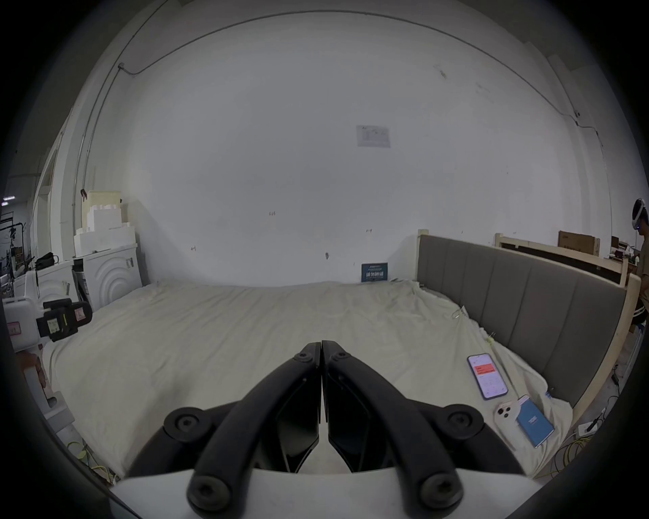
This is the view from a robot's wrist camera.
- What's the distance to the point at [371, 245] from the camera position? Measure in inches. Digits only.
= 47.1
- Between the point at [171, 195] and the point at [235, 320], which is at greater depth?
= point at [171, 195]
- Tell me the distance between the camera and the point at [324, 200]. Measure in inches. Digits only.
= 45.1
- Which one is closer up, the point at [192, 372] or the point at [440, 325]?
= point at [192, 372]
- What's the z-distance of the point at [299, 221] from the camera? Measure in inches. Digits only.
= 46.0
- What's the 3D distance the point at [324, 200] to the point at [299, 221]? Measure in inches. Digits only.
= 7.9
- So how far is the point at [235, 320] from the point at [371, 245]? Measure in inches. Digits only.
= 35.0
